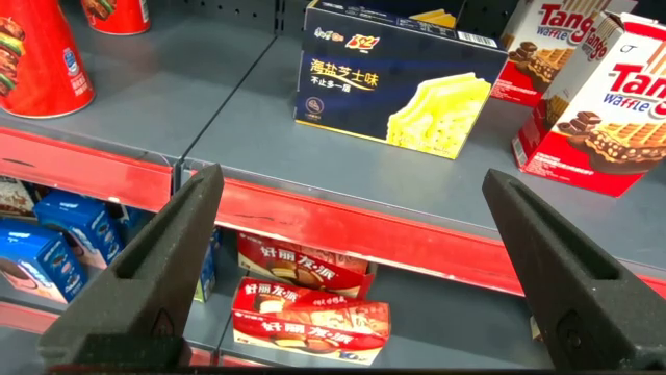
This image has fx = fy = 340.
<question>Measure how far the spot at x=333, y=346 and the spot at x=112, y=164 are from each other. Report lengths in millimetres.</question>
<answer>approx. 434 mm</answer>
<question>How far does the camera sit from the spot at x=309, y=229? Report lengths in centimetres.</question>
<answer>approx. 28.3 cm</answer>
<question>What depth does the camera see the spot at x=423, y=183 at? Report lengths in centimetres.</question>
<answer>approx. 30.3 cm</answer>
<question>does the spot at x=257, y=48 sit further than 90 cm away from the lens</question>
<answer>no</answer>
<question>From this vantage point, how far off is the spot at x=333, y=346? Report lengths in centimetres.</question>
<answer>approx. 55.3 cm</answer>
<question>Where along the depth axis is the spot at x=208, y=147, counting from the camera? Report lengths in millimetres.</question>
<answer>approx. 288 mm</answer>
